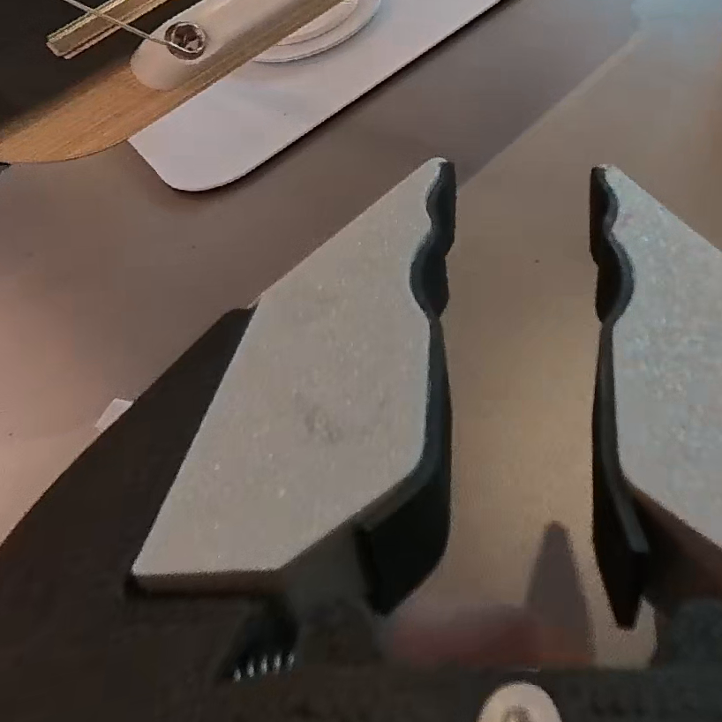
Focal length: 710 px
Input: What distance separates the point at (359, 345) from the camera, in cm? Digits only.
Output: 9.2
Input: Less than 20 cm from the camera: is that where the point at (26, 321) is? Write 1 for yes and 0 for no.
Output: 0
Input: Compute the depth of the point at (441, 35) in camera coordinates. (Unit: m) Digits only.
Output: 0.335
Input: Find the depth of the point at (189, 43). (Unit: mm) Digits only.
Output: 227
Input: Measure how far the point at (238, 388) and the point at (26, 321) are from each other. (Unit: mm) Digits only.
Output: 265
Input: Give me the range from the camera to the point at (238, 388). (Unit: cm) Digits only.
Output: 9.0
